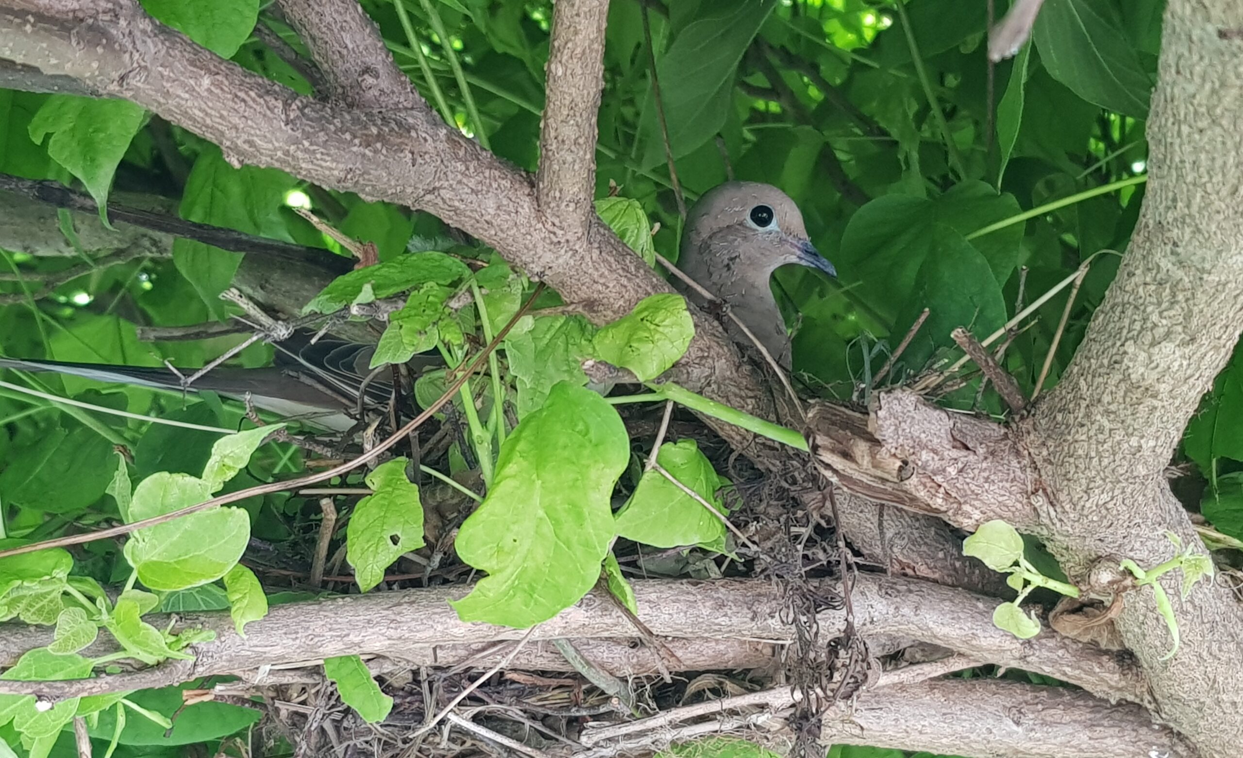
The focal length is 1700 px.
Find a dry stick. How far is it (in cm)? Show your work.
Location: (1008, 325)
Edges: (914, 390), (1115, 250)
Size in pixels = sqrt((1115 - 914)**2 + (390 - 250)**2) = 245 px
Actual size ~ 6.7 cm
Depth = focal length * actual size / size in pixels = 1700 * 6.7 / 245 = 46.5 cm
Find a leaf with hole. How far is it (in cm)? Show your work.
Location: (383, 523)
Edges: (362, 590), (404, 458)
Size in pixels = sqrt((404 - 362)**2 + (590 - 458)**2) = 139 px
Actual size ~ 3.6 cm
Depth = focal length * actual size / size in pixels = 1700 * 3.6 / 139 = 44.0 cm
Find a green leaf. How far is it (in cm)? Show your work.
Location: (545, 512)
Edges: (500, 621), (592, 392)
Size in pixels = sqrt((592 - 500)**2 + (621 - 392)**2) = 247 px
Actual size ~ 5.7 cm
Depth = focal length * actual size / size in pixels = 1700 * 5.7 / 247 = 39.2 cm
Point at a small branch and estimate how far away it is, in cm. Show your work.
Location: (662, 113)
Edges: (642, 9), (684, 218)
Size in pixels = sqrt((684 - 642)**2 + (218 - 9)**2) = 213 px
Actual size ~ 7.2 cm
Depth = focal length * actual size / size in pixels = 1700 * 7.2 / 213 = 57.5 cm
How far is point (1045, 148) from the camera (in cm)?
58.8
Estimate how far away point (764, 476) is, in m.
0.488
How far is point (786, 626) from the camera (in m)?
0.476
